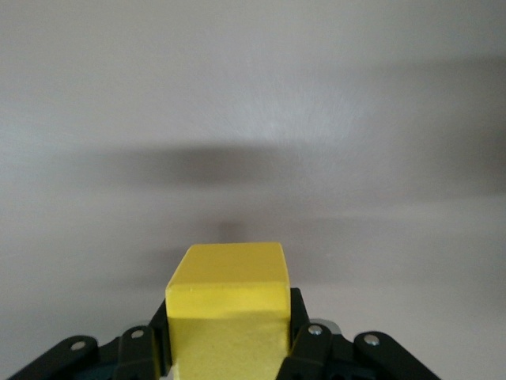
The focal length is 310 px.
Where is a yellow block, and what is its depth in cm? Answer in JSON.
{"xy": [227, 293], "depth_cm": 12.6}
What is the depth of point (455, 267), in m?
0.238
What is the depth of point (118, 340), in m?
0.117
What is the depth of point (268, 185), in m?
0.230
